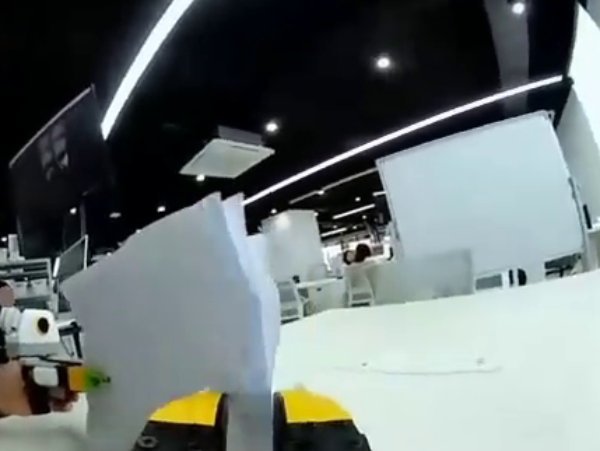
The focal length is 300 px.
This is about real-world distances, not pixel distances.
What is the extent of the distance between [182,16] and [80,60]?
1.152 meters

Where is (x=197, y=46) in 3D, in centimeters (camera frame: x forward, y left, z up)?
(218.0, 82.3, 163.7)

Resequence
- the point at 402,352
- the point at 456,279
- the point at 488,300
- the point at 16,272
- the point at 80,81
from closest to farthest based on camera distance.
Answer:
the point at 402,352 < the point at 488,300 < the point at 456,279 < the point at 80,81 < the point at 16,272

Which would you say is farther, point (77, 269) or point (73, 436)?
point (77, 269)

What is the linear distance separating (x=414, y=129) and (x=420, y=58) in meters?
1.460

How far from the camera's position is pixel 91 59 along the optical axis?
1757 millimetres

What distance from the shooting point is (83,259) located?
69.6cm

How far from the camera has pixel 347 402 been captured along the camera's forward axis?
323mm

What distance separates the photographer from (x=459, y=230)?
1.126 meters

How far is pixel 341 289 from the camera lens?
12.565 ft

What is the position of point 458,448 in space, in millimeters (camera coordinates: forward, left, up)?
(170, -147, -179)

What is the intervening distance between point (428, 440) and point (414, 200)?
114.5 centimetres

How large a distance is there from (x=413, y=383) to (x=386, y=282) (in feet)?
2.850

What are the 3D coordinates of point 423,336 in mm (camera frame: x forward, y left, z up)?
(539, -262, -217)

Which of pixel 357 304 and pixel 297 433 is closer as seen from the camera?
pixel 297 433

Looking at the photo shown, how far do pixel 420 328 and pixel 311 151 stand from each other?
13.878 feet

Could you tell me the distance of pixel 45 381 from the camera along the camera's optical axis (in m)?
0.202

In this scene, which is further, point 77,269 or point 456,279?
point 456,279

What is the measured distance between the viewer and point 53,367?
0.702 feet

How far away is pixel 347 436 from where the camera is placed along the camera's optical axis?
0.067 m

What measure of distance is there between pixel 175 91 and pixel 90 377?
3059 millimetres

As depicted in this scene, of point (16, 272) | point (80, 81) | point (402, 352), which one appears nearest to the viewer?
point (402, 352)

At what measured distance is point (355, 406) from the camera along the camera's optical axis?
305mm
